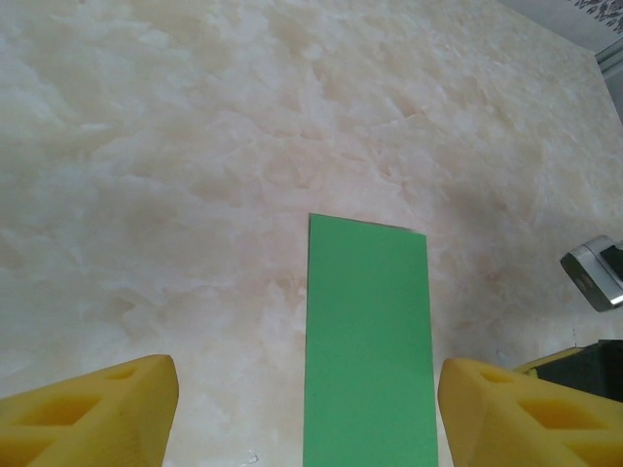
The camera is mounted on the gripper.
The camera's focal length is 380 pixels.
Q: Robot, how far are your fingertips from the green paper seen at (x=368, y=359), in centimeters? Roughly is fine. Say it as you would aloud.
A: eighteen centimetres
